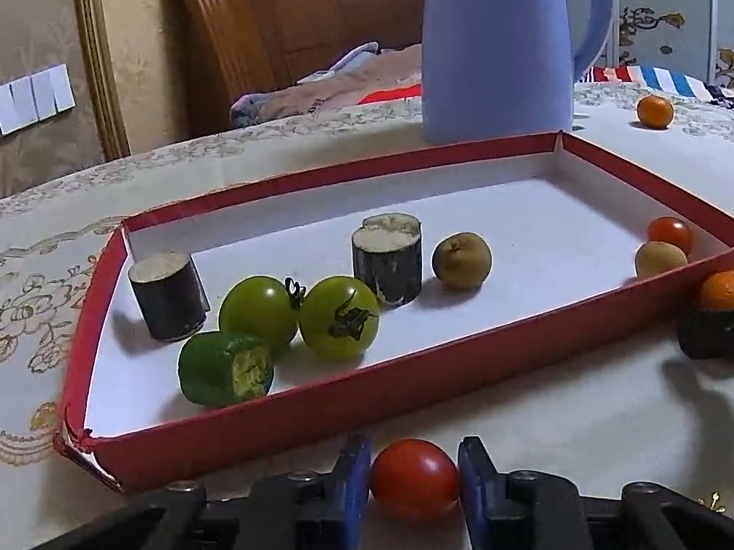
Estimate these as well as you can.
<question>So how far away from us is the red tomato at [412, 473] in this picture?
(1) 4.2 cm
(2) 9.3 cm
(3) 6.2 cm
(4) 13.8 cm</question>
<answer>4</answer>
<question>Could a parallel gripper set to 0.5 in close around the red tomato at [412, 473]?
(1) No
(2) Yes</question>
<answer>1</answer>
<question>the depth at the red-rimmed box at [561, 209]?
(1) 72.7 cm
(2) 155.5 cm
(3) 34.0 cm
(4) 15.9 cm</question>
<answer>3</answer>
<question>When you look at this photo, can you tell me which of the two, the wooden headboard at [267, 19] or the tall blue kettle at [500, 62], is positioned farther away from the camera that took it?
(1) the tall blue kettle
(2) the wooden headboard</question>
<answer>2</answer>
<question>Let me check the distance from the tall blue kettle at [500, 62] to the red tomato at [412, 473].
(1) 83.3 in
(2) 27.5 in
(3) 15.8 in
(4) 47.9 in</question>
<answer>3</answer>
